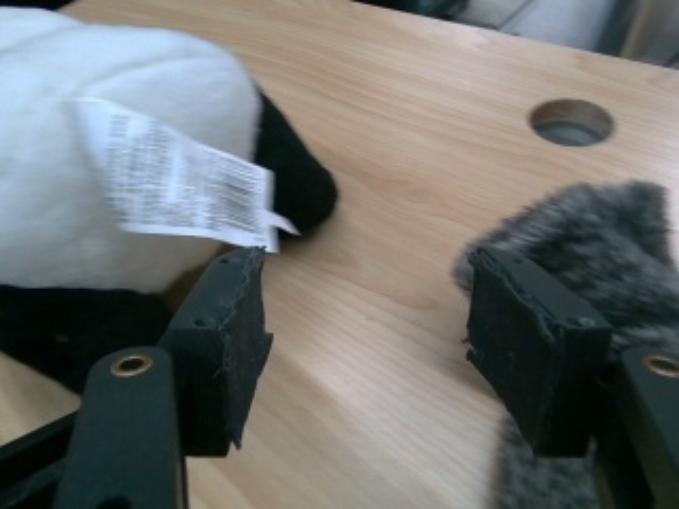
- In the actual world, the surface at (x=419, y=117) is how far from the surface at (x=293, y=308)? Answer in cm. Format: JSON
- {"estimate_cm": 16.3}
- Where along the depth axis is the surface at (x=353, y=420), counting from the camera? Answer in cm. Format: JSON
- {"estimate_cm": 18.7}
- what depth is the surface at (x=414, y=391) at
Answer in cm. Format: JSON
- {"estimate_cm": 19.2}
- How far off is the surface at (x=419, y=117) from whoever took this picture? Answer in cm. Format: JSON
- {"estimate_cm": 30.9}
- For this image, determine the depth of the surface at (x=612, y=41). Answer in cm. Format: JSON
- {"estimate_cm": 139.8}
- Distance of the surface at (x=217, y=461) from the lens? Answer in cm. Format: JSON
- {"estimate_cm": 18.3}
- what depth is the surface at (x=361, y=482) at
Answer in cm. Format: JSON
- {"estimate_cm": 17.2}
